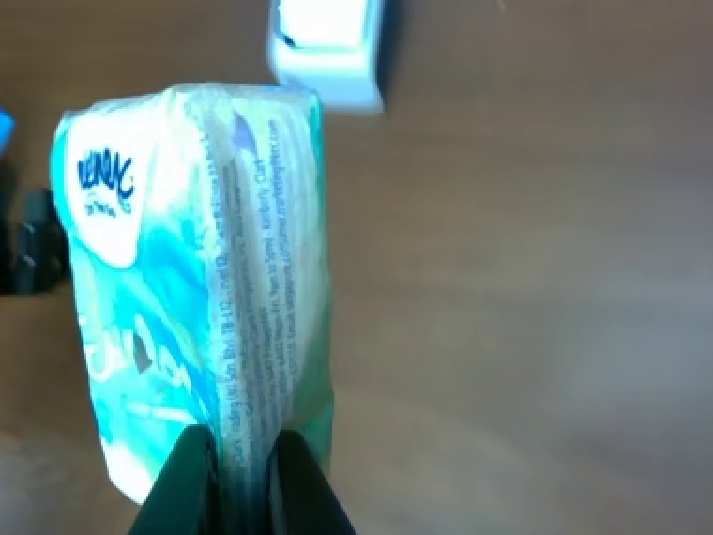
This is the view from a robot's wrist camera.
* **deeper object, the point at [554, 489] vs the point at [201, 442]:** point at [554, 489]
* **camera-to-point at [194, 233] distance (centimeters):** 7.6
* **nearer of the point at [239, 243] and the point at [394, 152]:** point at [239, 243]
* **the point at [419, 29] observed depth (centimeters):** 53.5
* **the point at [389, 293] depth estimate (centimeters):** 49.0
